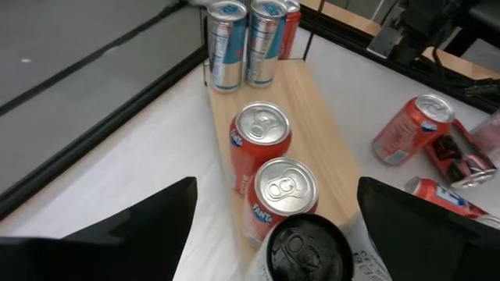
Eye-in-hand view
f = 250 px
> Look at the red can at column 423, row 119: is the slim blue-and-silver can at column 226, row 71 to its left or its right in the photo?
left
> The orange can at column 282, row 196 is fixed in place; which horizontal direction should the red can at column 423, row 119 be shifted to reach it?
left
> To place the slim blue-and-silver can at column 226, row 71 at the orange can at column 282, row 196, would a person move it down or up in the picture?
down
